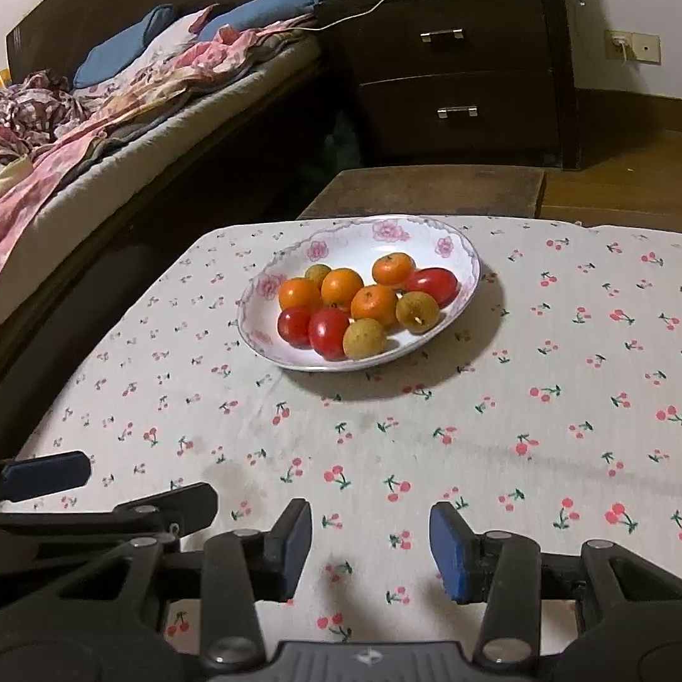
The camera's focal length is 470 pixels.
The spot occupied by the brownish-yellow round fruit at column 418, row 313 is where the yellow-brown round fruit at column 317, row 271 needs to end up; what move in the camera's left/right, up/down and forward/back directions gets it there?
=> right by 75 mm, down by 48 mm, back by 64 mm
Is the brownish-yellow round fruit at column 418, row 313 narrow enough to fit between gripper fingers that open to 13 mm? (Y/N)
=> N
